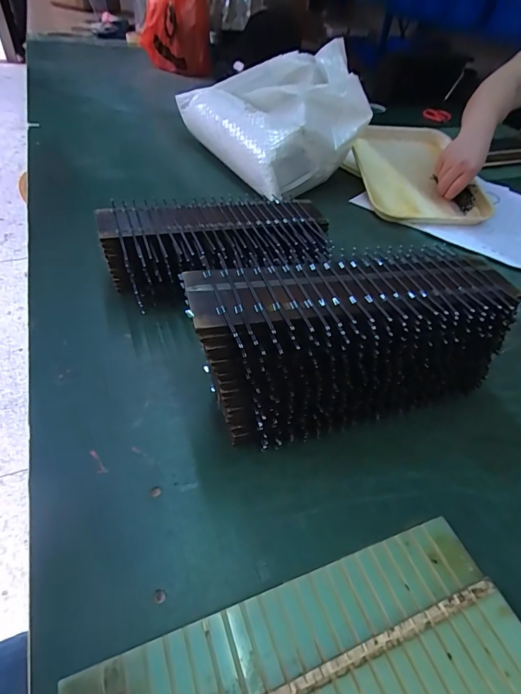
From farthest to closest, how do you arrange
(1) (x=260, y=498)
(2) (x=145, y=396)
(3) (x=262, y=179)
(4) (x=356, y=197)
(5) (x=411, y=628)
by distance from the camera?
(4) (x=356, y=197), (3) (x=262, y=179), (2) (x=145, y=396), (1) (x=260, y=498), (5) (x=411, y=628)

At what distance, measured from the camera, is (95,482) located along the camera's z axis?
0.291m

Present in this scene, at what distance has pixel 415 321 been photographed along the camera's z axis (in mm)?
278

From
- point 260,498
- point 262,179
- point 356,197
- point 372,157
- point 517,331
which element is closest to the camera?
point 260,498

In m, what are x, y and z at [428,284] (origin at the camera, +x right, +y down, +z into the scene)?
(0.136, -0.050, 0.311)

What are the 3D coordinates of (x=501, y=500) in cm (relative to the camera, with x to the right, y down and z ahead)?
(19.9, 12.7, 31.8)

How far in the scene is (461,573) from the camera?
27.0 cm

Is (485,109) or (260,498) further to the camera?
(485,109)

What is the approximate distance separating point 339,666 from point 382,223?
0.627 metres

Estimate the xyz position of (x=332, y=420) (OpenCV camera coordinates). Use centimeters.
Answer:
(6.1, 6.2, 32.7)

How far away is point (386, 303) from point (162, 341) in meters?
0.238

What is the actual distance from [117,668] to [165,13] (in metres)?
1.551

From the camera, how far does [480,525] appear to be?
30.0 centimetres

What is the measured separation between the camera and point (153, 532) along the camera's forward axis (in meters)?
0.272

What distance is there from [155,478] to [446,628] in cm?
22.1

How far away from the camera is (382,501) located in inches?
12.01

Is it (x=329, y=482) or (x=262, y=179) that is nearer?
(x=329, y=482)

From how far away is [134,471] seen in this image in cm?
30.2

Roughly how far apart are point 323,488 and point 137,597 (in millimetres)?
150

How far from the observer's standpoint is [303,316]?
264 millimetres

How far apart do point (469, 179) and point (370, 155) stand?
8.70 inches

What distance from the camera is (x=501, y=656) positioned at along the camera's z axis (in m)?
0.235

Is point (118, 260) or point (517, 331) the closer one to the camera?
point (118, 260)
